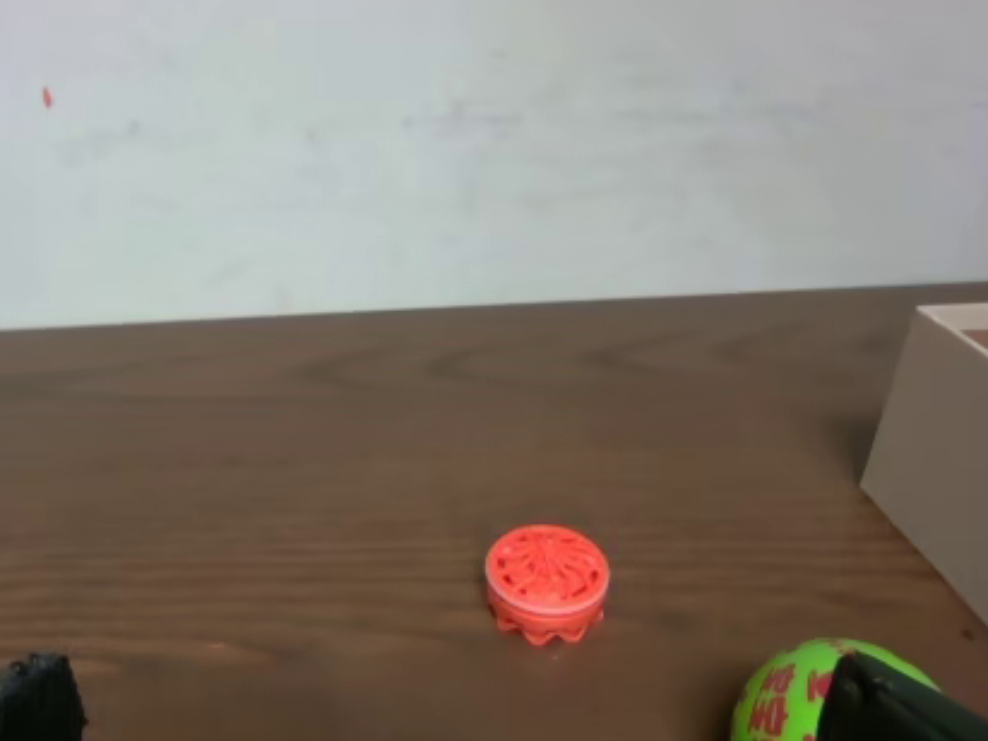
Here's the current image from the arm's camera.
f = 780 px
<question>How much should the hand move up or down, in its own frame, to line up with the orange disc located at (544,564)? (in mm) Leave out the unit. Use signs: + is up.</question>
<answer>-129</answer>
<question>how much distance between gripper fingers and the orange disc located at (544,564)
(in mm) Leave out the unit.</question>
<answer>243</answer>
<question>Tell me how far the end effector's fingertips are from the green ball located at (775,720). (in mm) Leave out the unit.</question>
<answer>178</answer>
